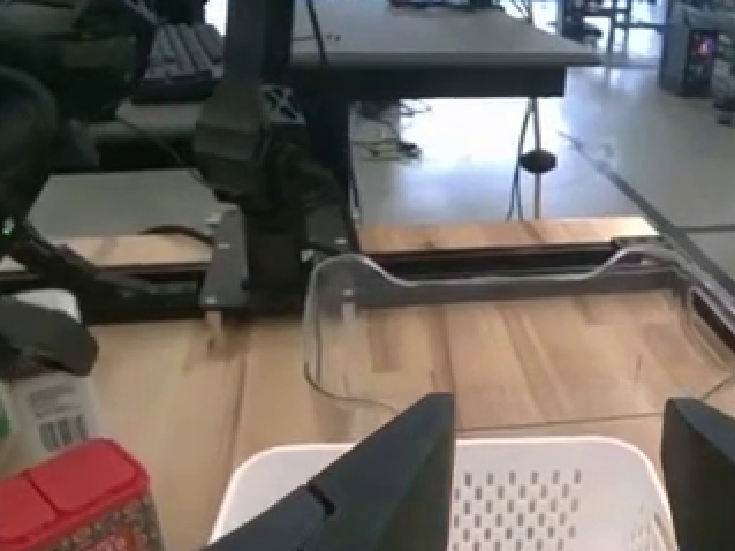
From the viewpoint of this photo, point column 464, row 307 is 660 mm away.
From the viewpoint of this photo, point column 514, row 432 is 496 mm away.
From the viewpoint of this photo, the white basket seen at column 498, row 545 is 381 mm away.
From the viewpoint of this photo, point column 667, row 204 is 3212 mm away.
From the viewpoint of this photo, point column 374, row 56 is 990 mm away.
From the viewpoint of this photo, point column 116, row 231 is 868 mm away.
